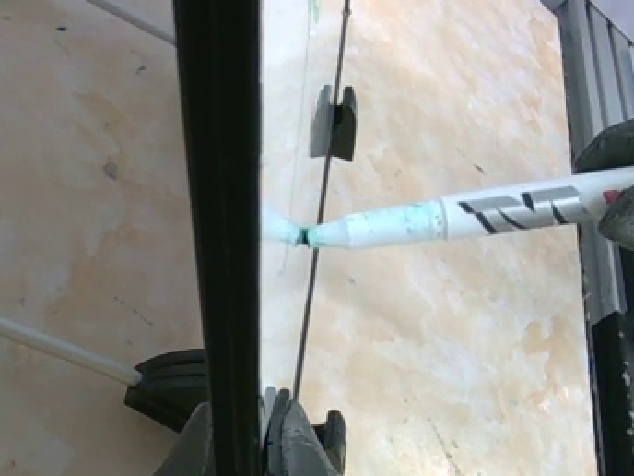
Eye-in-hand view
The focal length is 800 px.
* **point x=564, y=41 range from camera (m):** 0.714
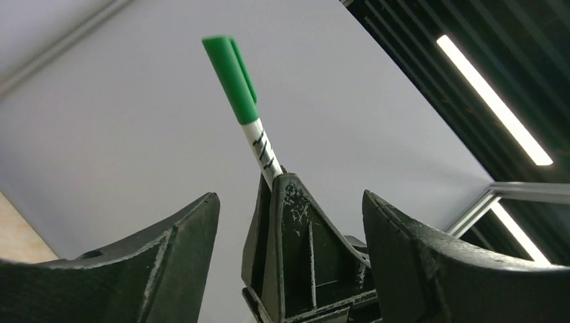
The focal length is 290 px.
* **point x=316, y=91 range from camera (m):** 0.767
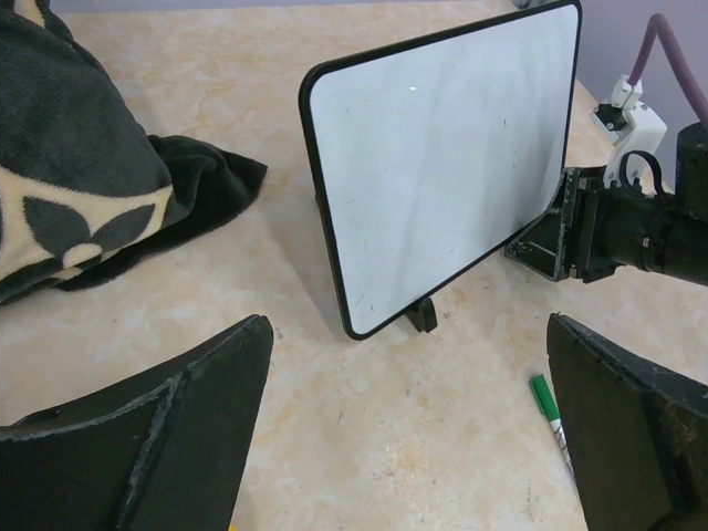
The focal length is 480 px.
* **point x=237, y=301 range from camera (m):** 0.401
